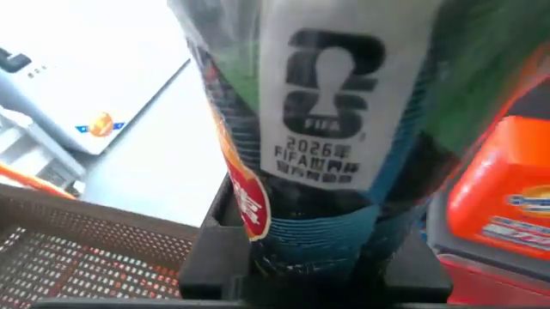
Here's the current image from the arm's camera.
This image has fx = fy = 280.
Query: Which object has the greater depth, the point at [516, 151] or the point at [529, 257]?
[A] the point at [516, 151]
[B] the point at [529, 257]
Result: [B] the point at [529, 257]
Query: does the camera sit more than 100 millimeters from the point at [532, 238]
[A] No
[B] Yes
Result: [B] Yes
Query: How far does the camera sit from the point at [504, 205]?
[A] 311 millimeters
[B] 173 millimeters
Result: [B] 173 millimeters
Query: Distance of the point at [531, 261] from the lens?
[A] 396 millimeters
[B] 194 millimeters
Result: [B] 194 millimeters
